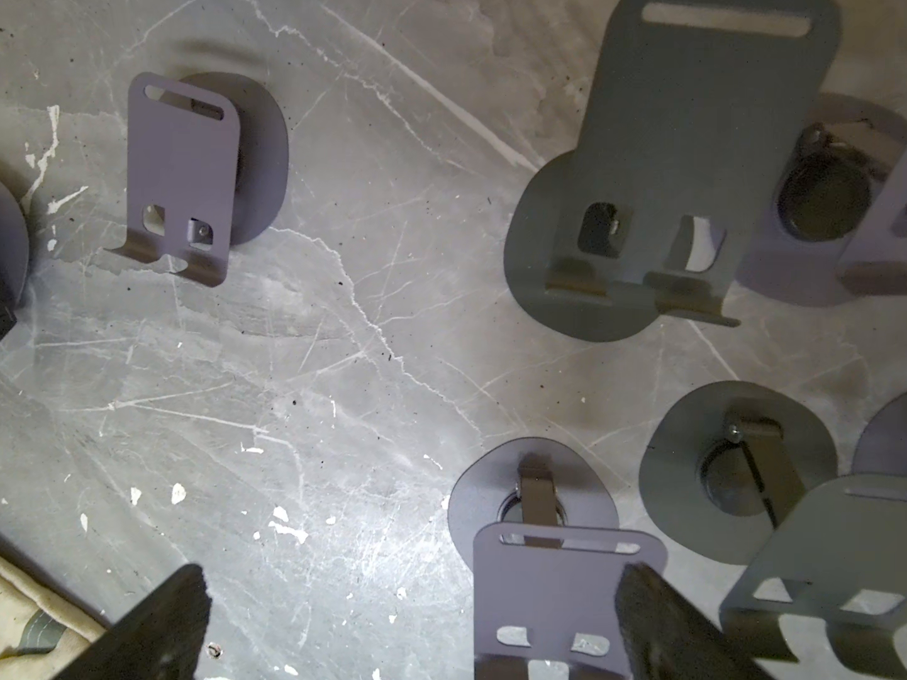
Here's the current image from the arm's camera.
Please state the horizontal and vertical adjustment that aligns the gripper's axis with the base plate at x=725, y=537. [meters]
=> Right 0.159 meters, down 0.087 meters.
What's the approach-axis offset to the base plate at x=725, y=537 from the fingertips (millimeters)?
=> 89 millimeters.
